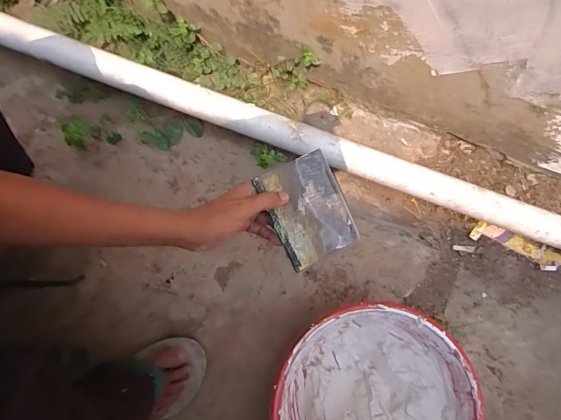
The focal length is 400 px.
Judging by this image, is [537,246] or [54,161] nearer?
[537,246]

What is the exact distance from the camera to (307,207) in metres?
0.47

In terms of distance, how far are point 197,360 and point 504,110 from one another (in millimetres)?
561

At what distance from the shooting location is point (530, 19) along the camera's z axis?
0.40 m

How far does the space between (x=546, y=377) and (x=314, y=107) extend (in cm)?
55.9

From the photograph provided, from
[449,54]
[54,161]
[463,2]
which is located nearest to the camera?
[463,2]

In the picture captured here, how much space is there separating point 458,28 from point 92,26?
0.61 meters

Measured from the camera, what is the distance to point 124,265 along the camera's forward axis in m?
0.66

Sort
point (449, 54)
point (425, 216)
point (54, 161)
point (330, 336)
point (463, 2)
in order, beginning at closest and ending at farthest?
point (463, 2) < point (449, 54) < point (330, 336) < point (425, 216) < point (54, 161)

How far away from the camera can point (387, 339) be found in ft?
1.89

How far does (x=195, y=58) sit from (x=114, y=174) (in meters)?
0.24

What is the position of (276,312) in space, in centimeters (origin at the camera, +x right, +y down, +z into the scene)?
(-0.5, 15.8, 62.1)

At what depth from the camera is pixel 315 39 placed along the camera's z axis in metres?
0.58

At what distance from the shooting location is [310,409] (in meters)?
0.56

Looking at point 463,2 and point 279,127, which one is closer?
point 463,2

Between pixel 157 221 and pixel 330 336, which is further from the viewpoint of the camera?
pixel 330 336

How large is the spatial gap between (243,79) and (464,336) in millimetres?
554

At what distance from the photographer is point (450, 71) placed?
1.700 ft

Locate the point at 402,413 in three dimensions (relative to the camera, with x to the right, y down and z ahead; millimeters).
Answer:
(166, 278, 540)

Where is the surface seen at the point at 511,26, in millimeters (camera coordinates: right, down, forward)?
(248, -198, 420)

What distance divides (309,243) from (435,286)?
26.8 cm

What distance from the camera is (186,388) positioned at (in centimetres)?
58.4

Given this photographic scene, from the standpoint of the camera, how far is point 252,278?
63.9 cm
